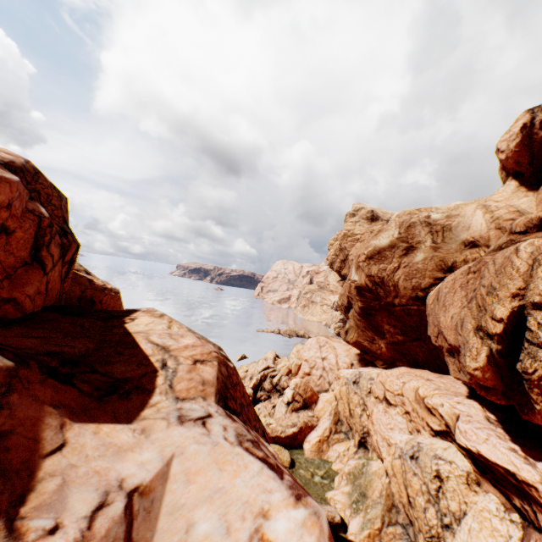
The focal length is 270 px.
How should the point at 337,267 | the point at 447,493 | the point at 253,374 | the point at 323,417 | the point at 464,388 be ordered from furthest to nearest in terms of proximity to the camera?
1. the point at 337,267
2. the point at 253,374
3. the point at 323,417
4. the point at 464,388
5. the point at 447,493

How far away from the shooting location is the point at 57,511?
5430 millimetres

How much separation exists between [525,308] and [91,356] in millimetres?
17749

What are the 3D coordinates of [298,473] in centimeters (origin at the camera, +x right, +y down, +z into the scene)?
(255, 1876, 2506)

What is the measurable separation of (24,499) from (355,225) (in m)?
74.9

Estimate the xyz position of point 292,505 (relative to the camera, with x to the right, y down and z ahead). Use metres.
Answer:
(0.60, 6.48, 7.50)

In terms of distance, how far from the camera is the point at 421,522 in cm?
1650

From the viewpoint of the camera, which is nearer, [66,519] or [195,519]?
[66,519]

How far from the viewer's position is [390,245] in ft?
78.8

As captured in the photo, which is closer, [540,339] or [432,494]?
[540,339]

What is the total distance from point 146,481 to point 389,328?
24140 mm

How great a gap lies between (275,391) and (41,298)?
3295cm

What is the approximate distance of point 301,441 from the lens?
3016 cm

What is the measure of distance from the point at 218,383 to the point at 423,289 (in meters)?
18.2

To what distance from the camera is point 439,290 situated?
19250mm

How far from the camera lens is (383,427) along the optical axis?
2200 cm

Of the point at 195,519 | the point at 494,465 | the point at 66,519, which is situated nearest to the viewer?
the point at 66,519

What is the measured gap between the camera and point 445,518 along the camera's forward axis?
15781mm

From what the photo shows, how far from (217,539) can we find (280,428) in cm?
2658

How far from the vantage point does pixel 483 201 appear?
18.8m

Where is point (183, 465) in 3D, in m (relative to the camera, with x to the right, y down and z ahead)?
(-2.46, 5.46, 7.61)

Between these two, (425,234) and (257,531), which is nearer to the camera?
(257,531)

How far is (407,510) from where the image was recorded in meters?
17.7
